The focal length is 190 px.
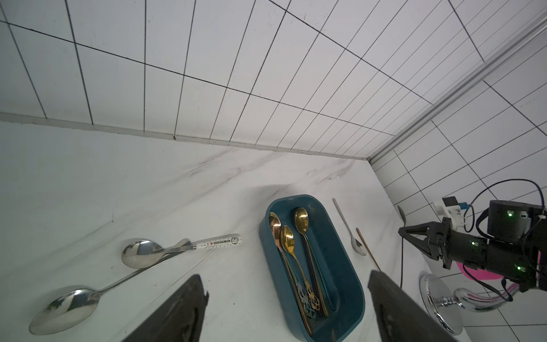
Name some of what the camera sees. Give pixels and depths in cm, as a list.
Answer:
- box (263, 237): 37.6 cm

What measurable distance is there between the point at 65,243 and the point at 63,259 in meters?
0.019

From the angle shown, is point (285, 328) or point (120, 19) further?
point (285, 328)

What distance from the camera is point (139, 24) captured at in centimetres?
27.1

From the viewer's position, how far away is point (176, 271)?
299 mm

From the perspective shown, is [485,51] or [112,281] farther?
[485,51]

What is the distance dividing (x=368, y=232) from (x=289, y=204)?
32.5 cm

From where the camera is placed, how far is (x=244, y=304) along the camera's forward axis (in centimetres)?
32.3

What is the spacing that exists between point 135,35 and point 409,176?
0.889 metres

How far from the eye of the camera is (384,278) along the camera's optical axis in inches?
3.16

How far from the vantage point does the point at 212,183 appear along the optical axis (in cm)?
41.0

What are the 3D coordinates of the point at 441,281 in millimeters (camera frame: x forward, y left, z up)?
(624, -512, -334)

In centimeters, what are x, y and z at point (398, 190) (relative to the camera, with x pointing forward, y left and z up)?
(79.5, -47.5, -7.2)

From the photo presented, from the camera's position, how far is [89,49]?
27.4 cm

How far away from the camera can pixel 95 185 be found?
303mm

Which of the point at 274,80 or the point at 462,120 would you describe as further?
the point at 462,120

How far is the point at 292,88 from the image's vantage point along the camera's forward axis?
1.458 ft

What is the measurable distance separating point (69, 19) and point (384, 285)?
42.2cm
